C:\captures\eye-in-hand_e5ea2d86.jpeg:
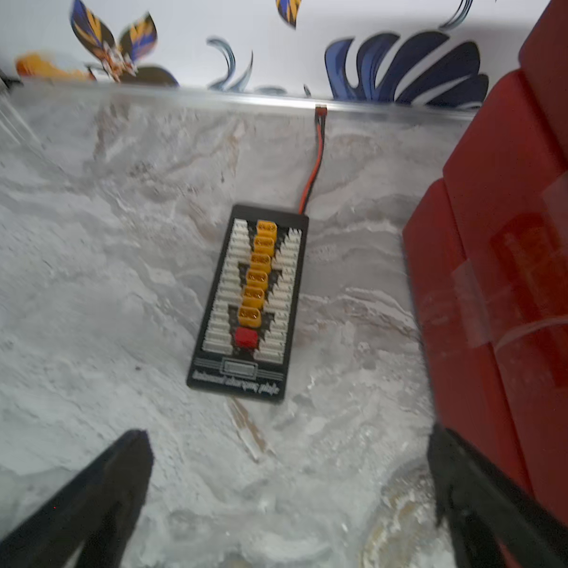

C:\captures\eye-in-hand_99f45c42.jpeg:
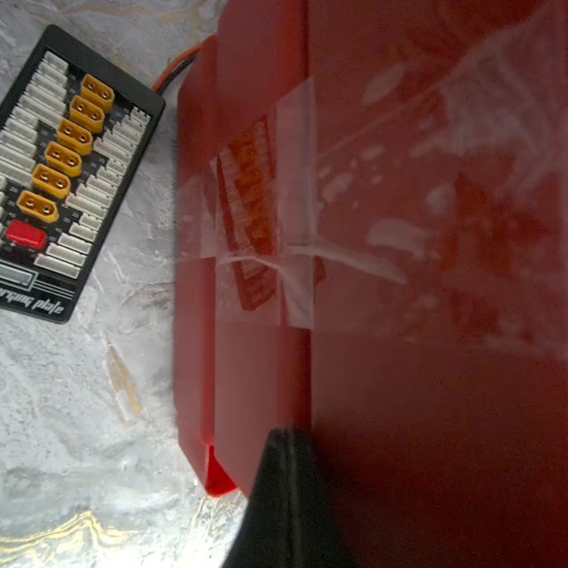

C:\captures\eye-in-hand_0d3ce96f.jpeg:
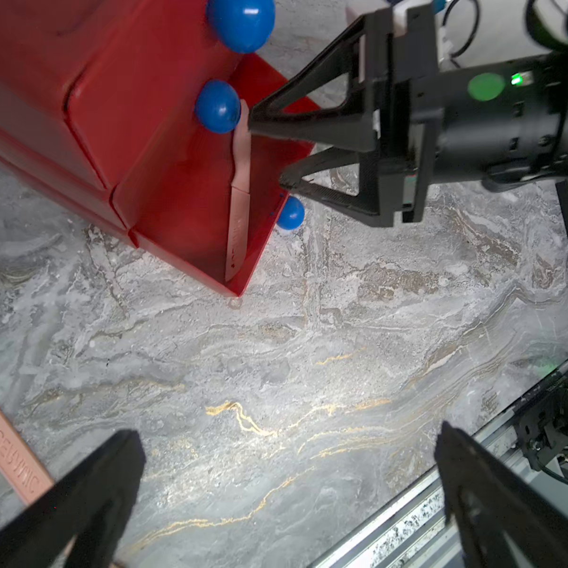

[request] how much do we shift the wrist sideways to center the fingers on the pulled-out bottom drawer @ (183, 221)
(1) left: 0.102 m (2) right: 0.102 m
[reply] 1
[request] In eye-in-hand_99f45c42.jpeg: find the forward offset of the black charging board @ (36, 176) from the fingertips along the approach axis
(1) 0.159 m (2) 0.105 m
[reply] 2
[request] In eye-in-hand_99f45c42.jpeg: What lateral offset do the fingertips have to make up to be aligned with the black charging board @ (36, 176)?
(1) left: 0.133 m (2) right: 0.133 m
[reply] 1
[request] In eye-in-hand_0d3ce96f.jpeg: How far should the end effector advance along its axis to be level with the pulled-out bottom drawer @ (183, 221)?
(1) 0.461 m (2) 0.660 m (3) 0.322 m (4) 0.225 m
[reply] 4
